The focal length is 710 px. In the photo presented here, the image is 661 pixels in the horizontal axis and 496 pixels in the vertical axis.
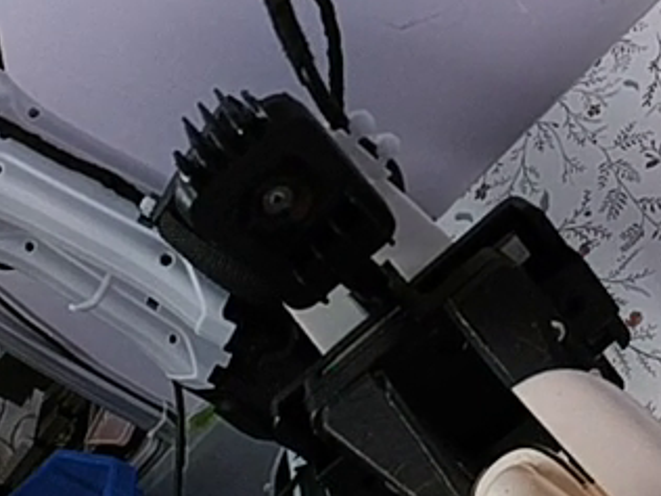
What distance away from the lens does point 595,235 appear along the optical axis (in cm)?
48.2

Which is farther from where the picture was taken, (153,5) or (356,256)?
(153,5)

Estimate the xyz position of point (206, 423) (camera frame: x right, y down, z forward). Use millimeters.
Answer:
(-142, 196, 781)

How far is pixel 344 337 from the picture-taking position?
0.209 meters

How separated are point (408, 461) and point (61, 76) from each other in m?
0.560

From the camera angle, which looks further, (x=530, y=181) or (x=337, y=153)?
(x=530, y=181)

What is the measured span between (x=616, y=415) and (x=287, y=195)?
3.36 inches

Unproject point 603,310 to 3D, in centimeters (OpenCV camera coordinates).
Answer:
(8.1, 2.0, 20.3)

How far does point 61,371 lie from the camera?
75.4 centimetres

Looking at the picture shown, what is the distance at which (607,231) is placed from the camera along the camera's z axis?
47.4cm

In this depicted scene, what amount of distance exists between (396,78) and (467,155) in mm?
109

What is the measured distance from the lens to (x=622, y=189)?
19.05 inches

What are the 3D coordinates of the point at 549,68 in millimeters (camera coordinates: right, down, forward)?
(216, -179, 671)

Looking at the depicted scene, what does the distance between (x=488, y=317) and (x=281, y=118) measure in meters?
0.070

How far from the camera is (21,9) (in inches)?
22.62

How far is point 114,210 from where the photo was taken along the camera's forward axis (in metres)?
0.328

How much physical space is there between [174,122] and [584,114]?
0.368m

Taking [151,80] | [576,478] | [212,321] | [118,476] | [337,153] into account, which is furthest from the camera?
[118,476]

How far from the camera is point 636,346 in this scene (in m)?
0.403

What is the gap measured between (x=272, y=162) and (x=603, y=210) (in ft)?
1.292

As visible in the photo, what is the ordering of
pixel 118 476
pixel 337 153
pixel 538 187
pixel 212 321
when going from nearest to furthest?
1. pixel 337 153
2. pixel 212 321
3. pixel 538 187
4. pixel 118 476

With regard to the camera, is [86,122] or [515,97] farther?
[515,97]

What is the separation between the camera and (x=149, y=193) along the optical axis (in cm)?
33.4
